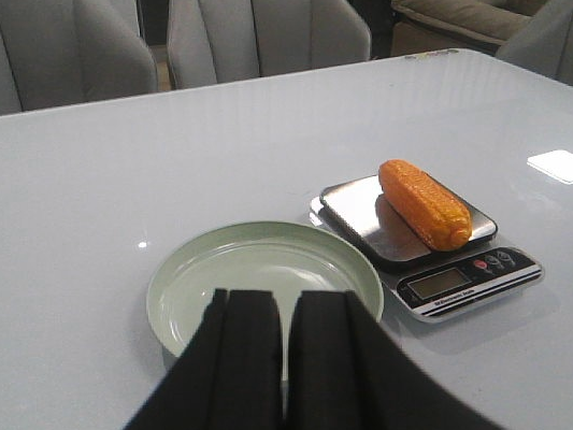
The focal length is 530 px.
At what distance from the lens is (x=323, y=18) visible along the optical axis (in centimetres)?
122.3

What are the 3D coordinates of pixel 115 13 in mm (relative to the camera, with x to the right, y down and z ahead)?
(-342, -403, 1054)

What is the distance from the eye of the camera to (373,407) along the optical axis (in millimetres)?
77

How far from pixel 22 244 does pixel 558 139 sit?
2.343ft

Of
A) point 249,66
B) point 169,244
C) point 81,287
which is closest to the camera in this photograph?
point 81,287

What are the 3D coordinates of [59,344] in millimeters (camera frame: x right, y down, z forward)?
(-184, 105, 433)

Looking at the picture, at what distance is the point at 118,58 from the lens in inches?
40.90

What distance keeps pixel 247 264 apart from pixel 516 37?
867 millimetres

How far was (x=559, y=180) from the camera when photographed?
2.190 feet

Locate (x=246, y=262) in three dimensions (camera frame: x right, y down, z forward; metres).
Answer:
(-0.038, 0.046, 0.508)

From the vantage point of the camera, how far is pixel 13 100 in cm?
105.3

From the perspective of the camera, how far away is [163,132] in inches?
30.53

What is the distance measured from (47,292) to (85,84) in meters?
0.70

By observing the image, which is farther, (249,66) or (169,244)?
(249,66)

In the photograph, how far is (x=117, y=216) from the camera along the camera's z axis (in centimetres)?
58.9

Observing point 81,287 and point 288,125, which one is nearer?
point 81,287

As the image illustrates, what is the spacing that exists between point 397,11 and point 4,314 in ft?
5.93

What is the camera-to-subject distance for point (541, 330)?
45.2cm

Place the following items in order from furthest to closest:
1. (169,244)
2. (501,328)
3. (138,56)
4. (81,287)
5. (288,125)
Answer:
(138,56), (288,125), (169,244), (81,287), (501,328)

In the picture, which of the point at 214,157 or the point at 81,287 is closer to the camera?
the point at 81,287

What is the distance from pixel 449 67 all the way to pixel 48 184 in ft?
2.52

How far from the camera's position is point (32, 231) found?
0.56m

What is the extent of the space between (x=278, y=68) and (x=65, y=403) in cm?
102.1
